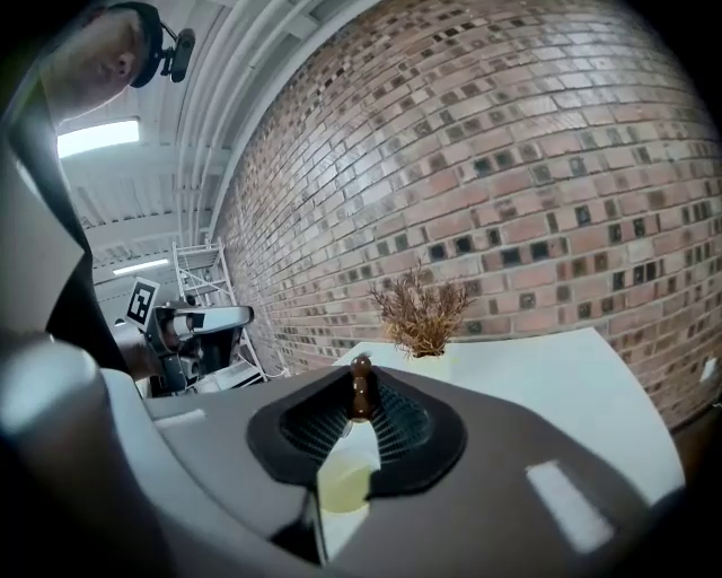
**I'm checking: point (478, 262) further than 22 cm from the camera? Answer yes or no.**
Yes

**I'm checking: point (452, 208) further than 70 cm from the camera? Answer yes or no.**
No

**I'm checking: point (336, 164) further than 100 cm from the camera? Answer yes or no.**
No

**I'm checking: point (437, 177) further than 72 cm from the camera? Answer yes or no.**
No

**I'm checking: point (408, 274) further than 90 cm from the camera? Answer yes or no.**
No

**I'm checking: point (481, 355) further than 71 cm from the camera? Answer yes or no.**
No

